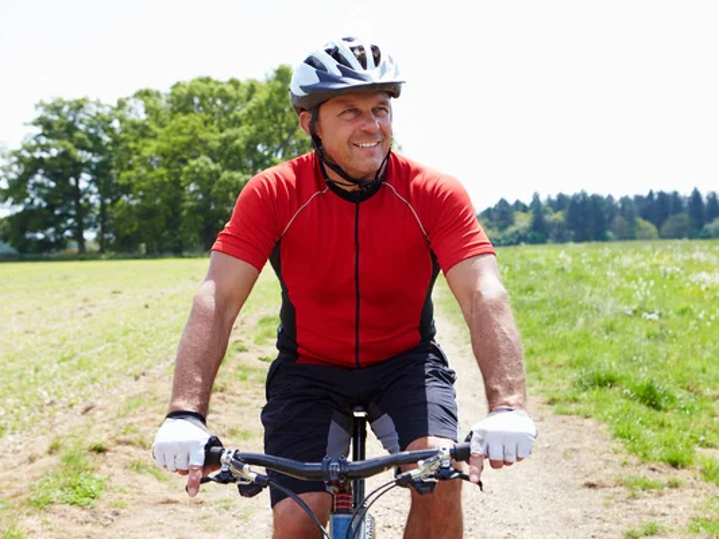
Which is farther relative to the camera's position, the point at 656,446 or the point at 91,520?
the point at 656,446

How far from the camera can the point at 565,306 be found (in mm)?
15734

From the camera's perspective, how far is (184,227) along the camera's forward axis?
70351mm

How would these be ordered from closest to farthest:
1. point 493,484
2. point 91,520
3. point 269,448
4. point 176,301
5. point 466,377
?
1. point 269,448
2. point 91,520
3. point 493,484
4. point 466,377
5. point 176,301

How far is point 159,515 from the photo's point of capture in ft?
19.8

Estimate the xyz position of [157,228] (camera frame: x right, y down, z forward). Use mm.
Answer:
(-18354, -3734, 73977)

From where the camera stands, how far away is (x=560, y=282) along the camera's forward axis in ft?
66.3

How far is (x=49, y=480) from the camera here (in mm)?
6175

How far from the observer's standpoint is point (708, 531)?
18.1ft

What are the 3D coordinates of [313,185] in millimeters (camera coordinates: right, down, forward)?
(-219, -402, 3901)

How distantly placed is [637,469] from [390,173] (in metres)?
4.31

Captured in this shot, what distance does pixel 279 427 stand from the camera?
349 centimetres

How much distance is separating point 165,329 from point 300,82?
13613 millimetres

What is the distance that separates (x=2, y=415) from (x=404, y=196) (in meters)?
7.38

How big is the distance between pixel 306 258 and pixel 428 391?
2.71 feet

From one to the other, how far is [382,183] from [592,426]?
17.7 feet

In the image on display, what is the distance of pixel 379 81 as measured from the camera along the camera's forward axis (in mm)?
3711

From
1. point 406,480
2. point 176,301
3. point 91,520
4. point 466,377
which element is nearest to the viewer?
point 406,480

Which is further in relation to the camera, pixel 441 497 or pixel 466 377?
pixel 466 377

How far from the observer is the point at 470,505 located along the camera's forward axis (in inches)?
253

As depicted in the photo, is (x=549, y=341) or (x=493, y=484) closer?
(x=493, y=484)

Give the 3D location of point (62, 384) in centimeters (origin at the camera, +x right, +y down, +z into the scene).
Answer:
(-411, 160, 1128)

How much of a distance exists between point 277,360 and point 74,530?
8.43 ft
